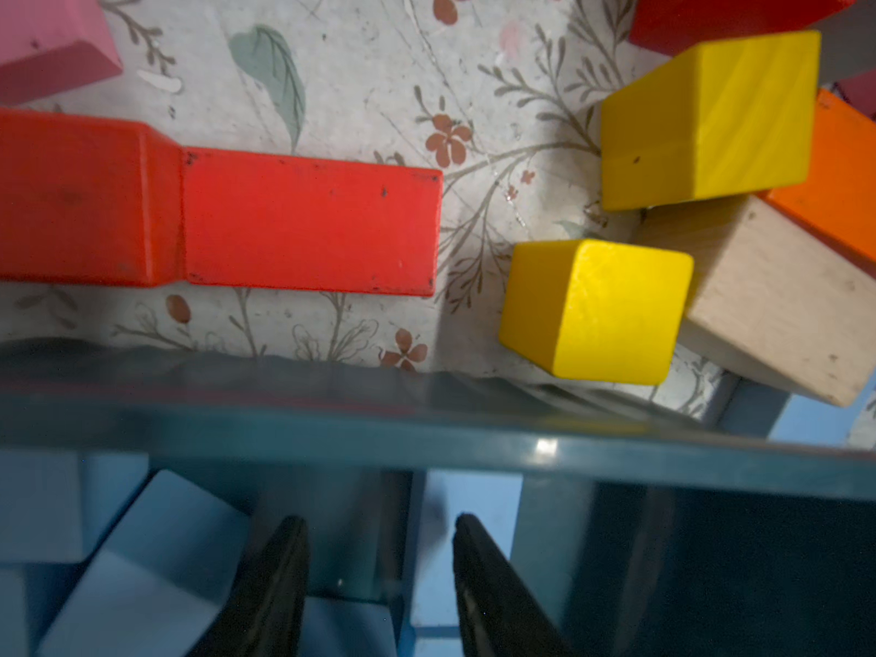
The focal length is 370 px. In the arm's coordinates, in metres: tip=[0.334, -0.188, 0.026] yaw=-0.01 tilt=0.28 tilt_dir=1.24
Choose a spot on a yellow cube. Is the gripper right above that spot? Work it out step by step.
Yellow cube: at (595, 297)
Spot straight below the gripper: (385, 495)
Offset right in the picture ≈ 0.042 m
Offset up in the picture ≈ 0.057 m
Picture right, in the arm's axes = (cos(yaw), sin(yaw)) = (cos(-0.01), sin(-0.01)) = (1.000, -0.010)
Picture up, in the arm's axes = (-sin(yaw), cos(yaw)) = (0.010, 1.000)
Move = offset right · picture right + offset up · picture up = 0.042 · (1.000, -0.010) + 0.057 · (0.010, 1.000) = (0.043, 0.057) m
New position = tip + move = (0.334, -0.188) + (0.043, 0.057) = (0.377, -0.131) m
Length of the move = √(0.043² + 0.057²) = 0.071 m
Lined up (within 0.02 m)? 0.071 ≥ 0.02, so no
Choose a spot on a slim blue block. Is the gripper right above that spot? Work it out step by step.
Slim blue block: at (147, 600)
Spot straight below the gripper: (385, 495)
Offset right in the picture ≈ -0.053 m
Offset up in the picture ≈ -0.002 m
Picture right, in the arm's axes = (cos(yaw), sin(yaw)) = (cos(-0.01), sin(-0.01)) = (1.000, -0.010)
Picture up, in the arm's axes = (-sin(yaw), cos(yaw)) = (0.010, 1.000)
Move = offset right · picture right + offset up · picture up = -0.053 · (1.000, -0.010) + (-0.002) · (0.010, 1.000) = (-0.053, -0.001) m
New position = tip + move = (0.334, -0.188) + (-0.053, -0.001) = (0.281, -0.189) m
Length of the move = √((-0.053)² + (-0.001)²) = 0.053 m
Lined up (within 0.02 m)? 0.053 ≥ 0.02, so no
